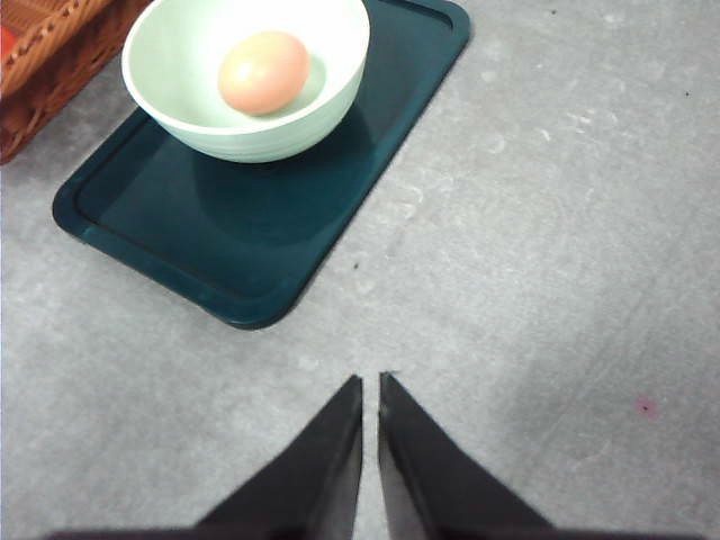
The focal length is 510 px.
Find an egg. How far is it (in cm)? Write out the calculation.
Pixel: (266, 68)
Edge pixels: (220, 94), (306, 51)
Apparent span = √((306 − 220)² + (94 − 51)²) = 96 px
Real span ≈ 5.6 cm
Depth = focal length × real span ÷ apparent span = 510 × 5.6 ÷ 96 = 29.8 cm
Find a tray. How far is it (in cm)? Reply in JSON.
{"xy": [236, 236], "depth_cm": 28.8}
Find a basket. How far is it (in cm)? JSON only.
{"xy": [69, 38], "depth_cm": 29.8}
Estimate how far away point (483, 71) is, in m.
0.34
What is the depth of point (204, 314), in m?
0.27
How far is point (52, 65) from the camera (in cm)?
31.3
